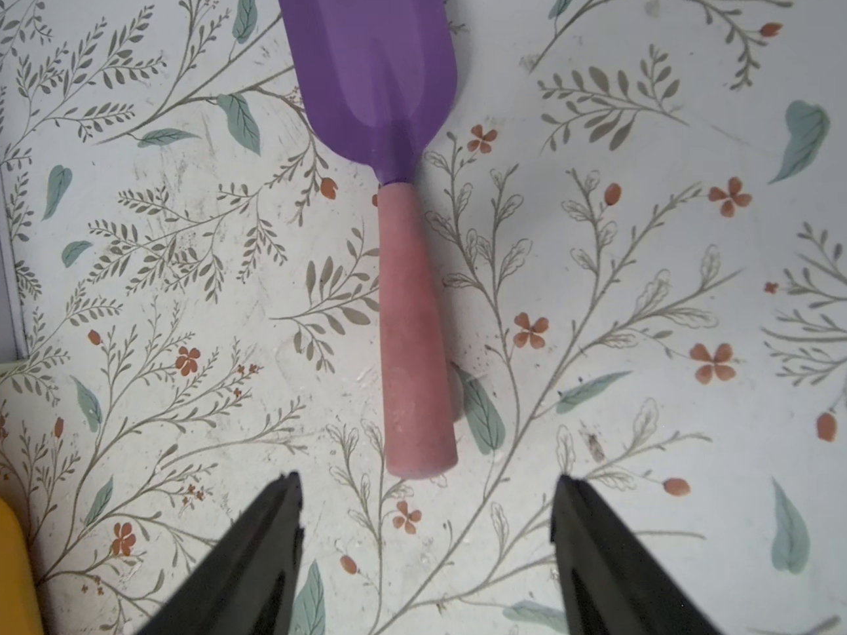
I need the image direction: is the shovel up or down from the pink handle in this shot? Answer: Up.
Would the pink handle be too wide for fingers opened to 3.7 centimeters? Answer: No.
